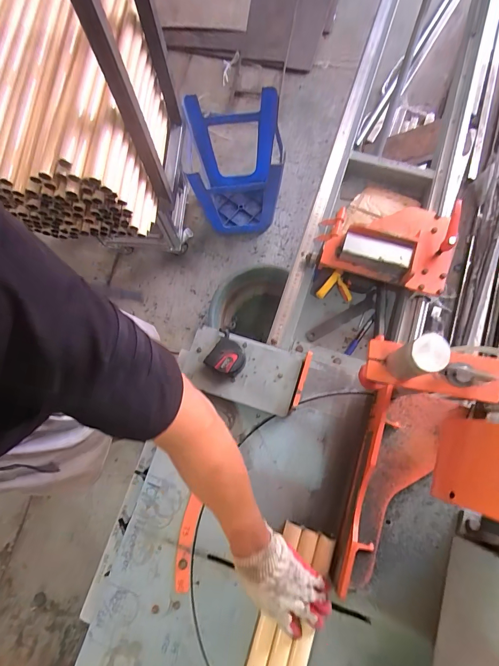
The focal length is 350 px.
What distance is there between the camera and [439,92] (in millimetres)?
1560

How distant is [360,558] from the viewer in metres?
0.551

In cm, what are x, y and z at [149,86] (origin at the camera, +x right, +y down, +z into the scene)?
(-29.2, -72.2, 101.6)

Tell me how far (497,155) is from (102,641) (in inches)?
78.99

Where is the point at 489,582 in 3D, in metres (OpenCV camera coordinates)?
(0.165, 0.172, 0.238)

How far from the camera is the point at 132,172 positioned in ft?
3.051

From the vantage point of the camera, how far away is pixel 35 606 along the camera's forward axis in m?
1.155

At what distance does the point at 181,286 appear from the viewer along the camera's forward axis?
1.435m

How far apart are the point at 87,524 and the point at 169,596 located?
31.96 inches

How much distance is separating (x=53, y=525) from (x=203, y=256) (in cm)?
112.3

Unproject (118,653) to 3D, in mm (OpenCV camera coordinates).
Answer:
(-203, 499, 539)

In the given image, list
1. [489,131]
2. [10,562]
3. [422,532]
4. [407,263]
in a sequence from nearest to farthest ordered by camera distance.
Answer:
[422,532], [407,263], [10,562], [489,131]

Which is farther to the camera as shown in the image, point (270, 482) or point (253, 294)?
point (253, 294)

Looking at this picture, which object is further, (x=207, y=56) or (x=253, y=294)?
(x=207, y=56)

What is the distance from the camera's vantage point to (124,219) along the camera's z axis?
0.927 metres

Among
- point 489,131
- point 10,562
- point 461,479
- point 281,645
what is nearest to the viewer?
point 461,479

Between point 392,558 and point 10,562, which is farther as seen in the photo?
point 10,562

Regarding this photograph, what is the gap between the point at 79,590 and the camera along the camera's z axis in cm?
116.2

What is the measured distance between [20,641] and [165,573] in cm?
104.0

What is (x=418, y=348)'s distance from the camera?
33.3 cm

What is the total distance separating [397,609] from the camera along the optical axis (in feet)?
1.720

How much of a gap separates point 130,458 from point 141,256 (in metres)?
0.777

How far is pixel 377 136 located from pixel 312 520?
161.8 centimetres
